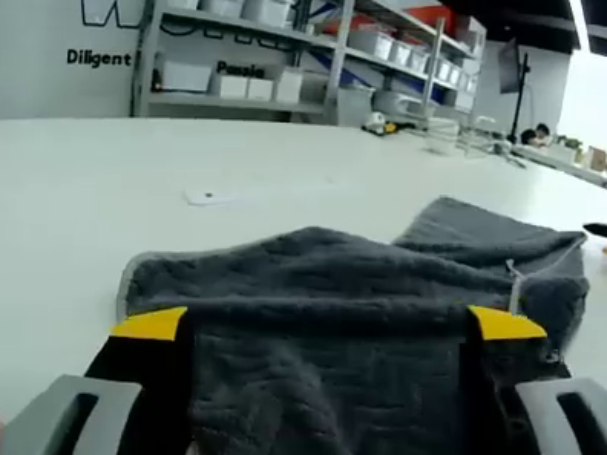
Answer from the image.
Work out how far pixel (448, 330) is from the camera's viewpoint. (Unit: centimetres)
22.3 cm.
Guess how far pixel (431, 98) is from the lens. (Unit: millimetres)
4410 mm.
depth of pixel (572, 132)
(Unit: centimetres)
421.6 cm.
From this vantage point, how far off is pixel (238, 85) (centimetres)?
223.7 cm.
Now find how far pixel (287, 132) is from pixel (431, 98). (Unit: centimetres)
430.9 cm.
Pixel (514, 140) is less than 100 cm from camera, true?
No.
